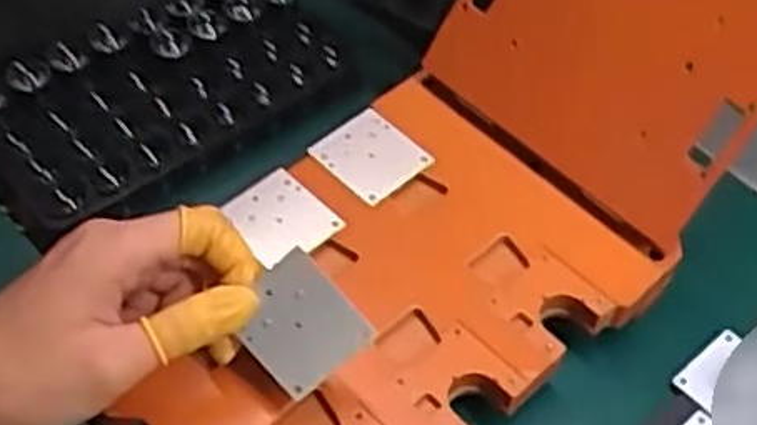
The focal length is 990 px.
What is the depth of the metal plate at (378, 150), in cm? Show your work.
Edge pixels: (307, 150), (434, 160)
Physical size ≈ 6.4 cm
Apparent size = sqrt((434 - 307)^2 + (160 - 150)^2) = 127 px
Distance from the camera = focal length * physical size / apparent size = 990 * 6.4 / 127 = 49.9 cm
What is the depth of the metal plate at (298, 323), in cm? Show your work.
Edge pixels: (262, 273), (343, 364)
Physical size ≈ 4.9 cm
Apparent size = sqrt((343 - 262)^2 + (364 - 273)^2) = 122 px
Distance from the camera = focal length * physical size / apparent size = 990 * 4.9 / 122 = 39.8 cm
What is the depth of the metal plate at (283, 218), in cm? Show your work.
Edge pixels: (254, 255), (324, 203)
Physical size ≈ 4.1 cm
Apparent size = sqrt((324 - 254)^2 + (255 - 203)^2) = 87 px
Distance from the camera = focal length * physical size / apparent size = 990 * 4.1 / 87 = 46.7 cm
